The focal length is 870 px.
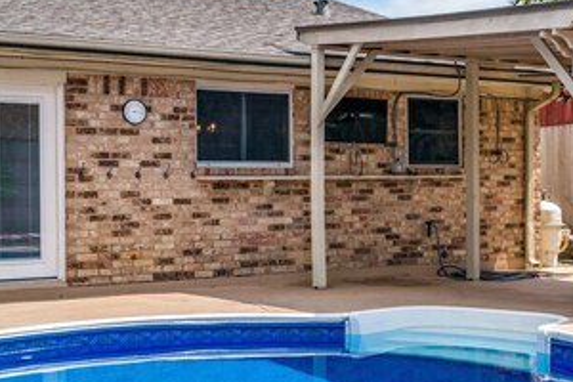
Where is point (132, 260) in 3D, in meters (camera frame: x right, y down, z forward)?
(-1.62, 0.74, 9.36)

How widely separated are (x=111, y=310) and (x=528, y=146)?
6.52 metres

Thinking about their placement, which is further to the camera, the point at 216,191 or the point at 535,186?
the point at 535,186

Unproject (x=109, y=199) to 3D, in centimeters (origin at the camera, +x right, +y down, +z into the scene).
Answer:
(-183, 9, 921)

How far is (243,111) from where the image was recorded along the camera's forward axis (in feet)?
32.7

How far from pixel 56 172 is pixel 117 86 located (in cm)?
111

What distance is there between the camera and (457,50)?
9324 millimetres

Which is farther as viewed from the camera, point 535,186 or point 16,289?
point 535,186

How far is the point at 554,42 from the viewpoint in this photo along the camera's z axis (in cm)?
725

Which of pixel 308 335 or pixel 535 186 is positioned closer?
pixel 308 335

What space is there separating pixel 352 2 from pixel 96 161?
6146 mm

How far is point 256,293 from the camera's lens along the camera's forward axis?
8.99 m

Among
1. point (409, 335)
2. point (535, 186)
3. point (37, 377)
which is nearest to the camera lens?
point (37, 377)

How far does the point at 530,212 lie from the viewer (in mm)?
11850

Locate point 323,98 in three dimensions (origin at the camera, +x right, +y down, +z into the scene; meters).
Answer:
(0.41, -1.01, 9.56)

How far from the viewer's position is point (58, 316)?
755 centimetres

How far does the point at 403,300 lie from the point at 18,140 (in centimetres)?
413

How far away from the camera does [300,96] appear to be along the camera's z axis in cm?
1033

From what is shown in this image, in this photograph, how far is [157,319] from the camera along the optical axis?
724cm

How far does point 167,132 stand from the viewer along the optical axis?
9481 mm

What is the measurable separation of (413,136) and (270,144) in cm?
206

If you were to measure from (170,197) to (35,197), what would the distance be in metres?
1.41

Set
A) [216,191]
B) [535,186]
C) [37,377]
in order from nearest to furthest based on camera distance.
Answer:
[37,377], [216,191], [535,186]
